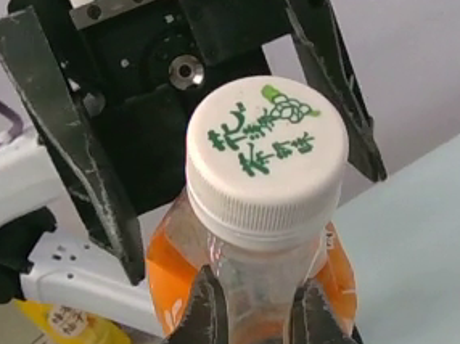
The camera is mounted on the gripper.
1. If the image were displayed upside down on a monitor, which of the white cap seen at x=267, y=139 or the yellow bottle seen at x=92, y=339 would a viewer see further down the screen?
The white cap
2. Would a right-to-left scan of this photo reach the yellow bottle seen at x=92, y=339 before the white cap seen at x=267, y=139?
No
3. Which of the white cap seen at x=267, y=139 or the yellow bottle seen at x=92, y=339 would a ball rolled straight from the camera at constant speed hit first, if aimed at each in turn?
The white cap
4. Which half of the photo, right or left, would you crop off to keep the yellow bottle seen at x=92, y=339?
Right
